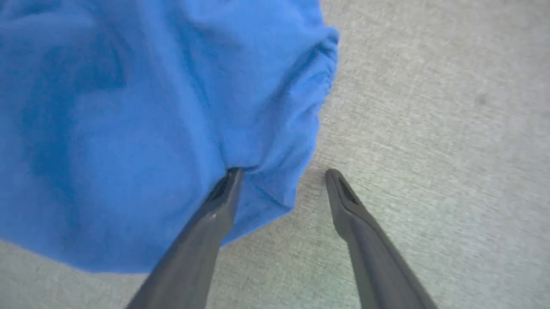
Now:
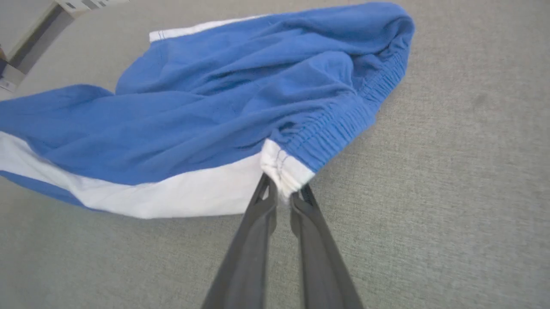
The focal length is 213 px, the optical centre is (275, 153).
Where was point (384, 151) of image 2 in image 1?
[431, 150]
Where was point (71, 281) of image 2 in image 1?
out of view
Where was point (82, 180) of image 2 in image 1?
out of view
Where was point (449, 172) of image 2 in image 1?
[501, 195]
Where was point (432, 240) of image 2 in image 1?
[454, 277]
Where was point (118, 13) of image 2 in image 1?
out of view
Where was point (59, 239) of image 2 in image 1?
out of view
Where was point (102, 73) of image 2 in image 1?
out of view
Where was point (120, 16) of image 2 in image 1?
out of view
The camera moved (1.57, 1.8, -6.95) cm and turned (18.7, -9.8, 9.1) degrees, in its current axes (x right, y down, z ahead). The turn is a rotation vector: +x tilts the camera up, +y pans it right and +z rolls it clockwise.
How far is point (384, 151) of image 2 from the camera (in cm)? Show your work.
In image 1: (431, 150)
Lens distortion: small
Corrected for the turn = (431, 150) rotated by (-18.7, 9.8, -9.1) degrees = (505, 193)
Disparity in x = 505 − 384 = 121 px
Pixels from centre = 505 − 275 = 230 px
Depth = (focal length × move right − pixels from centre × move ahead) ÷ disparity = (213 × 1.57 − 230 × (-6.95)) ÷ 121 = (334.41 − (-1598.5)) ÷ 121 = 1932.91 ÷ 121 = 16.0 cm
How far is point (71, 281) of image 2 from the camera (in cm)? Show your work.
In image 1: out of view, so can't triangulate
Estimated depth ≈ 18.4 cm
